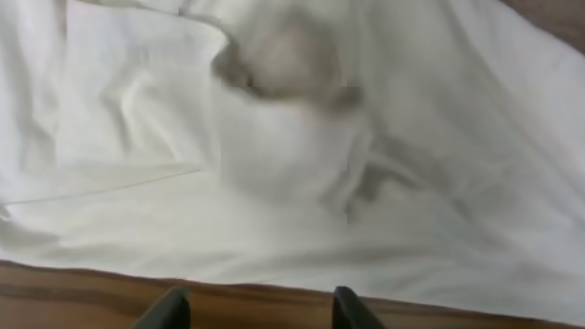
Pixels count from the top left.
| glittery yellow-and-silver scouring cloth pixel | No glittery yellow-and-silver scouring cloth in this image |
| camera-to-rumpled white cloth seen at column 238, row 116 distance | 21 cm |
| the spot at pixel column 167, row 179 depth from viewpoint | 22 cm |
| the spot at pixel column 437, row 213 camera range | 27 cm |
